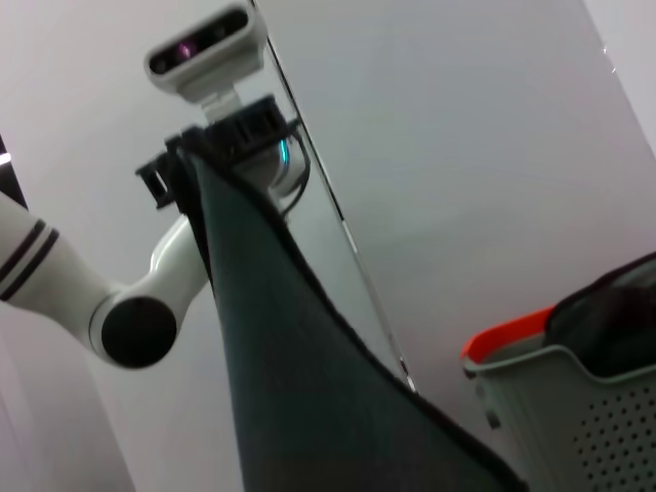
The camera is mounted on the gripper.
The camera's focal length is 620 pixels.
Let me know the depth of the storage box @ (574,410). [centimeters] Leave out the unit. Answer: 47.8
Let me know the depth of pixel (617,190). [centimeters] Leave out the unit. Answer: 79.8
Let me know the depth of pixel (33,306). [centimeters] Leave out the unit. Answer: 54.0
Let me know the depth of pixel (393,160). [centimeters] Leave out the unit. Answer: 82.2
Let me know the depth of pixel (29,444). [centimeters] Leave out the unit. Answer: 240.2
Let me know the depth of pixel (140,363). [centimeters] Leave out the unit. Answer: 54.6
